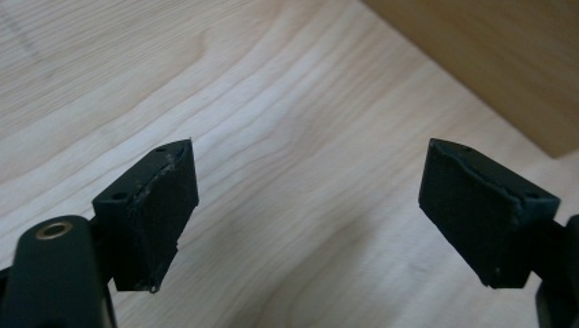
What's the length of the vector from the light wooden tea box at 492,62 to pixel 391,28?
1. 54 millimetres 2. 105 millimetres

1

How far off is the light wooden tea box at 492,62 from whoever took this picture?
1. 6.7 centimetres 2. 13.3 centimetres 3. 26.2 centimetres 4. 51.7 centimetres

2

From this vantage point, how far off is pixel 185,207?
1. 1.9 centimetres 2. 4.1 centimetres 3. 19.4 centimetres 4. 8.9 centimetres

4

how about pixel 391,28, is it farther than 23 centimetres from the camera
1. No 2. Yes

1

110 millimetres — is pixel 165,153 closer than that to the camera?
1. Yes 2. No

1

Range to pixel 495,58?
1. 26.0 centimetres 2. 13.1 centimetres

2

